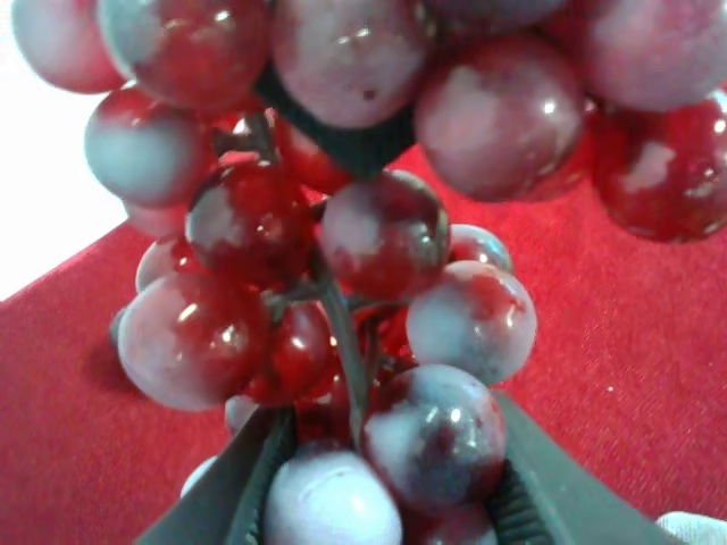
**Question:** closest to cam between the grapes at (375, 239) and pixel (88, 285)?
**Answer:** grapes at (375, 239)

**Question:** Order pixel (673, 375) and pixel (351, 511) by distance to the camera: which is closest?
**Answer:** pixel (351, 511)

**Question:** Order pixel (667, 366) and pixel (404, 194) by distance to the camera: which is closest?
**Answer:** pixel (404, 194)

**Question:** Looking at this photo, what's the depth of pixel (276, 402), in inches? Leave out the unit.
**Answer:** 4.1

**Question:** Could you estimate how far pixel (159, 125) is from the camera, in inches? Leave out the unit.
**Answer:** 3.7

